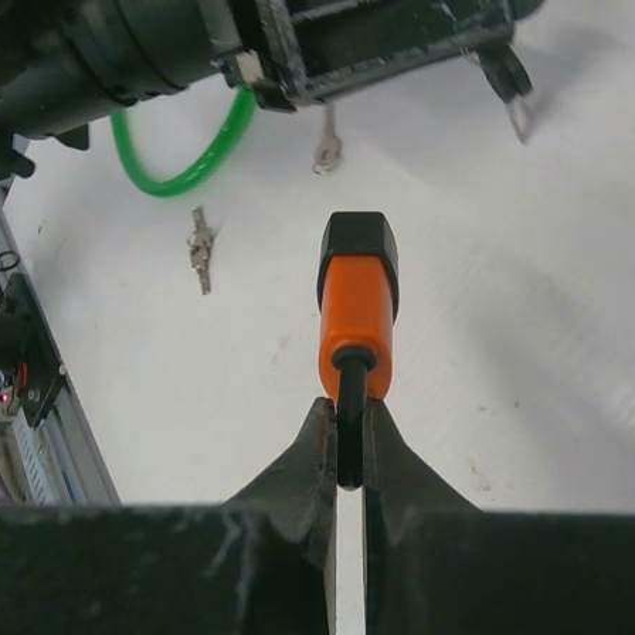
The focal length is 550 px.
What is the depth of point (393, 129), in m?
0.310
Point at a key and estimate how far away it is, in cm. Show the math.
Location: (329, 155)
Endpoints: (326, 173), (334, 111)
Size in pixels = √((334 − 326)² + (173 − 111)²) = 63 px
Actual size ≈ 4.1 cm
Depth = focal length × actual size ÷ size in pixels = 550 × 4.1 ÷ 63 = 35.8 cm
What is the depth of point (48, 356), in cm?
54.3
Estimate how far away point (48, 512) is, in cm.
3.5
